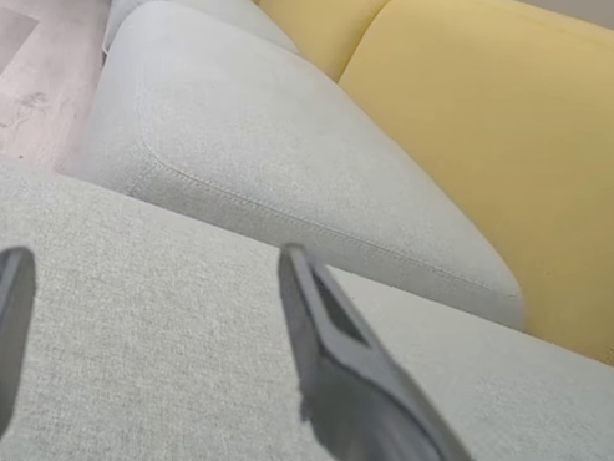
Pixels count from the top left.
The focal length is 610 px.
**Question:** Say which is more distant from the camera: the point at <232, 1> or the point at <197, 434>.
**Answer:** point at <232, 1>

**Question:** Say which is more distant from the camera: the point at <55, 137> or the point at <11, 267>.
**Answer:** point at <55, 137>

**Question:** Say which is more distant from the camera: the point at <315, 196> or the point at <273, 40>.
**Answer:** point at <273, 40>

